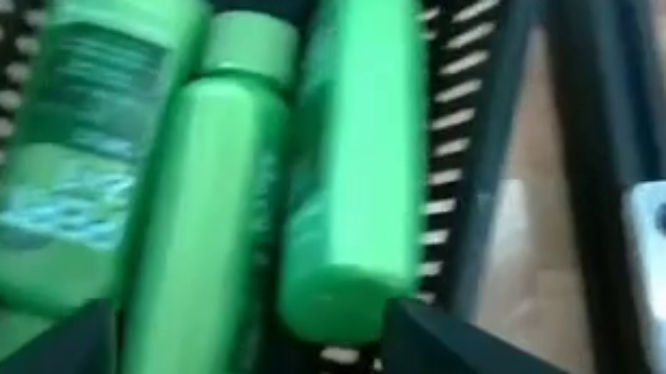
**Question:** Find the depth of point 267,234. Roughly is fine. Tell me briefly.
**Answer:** The depth of point 267,234 is 15 cm.

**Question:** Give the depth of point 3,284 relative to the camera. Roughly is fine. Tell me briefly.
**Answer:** The camera is separated from point 3,284 by 14 cm.

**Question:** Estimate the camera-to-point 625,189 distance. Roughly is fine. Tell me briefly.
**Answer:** Point 625,189 is at a depth of 19 cm.

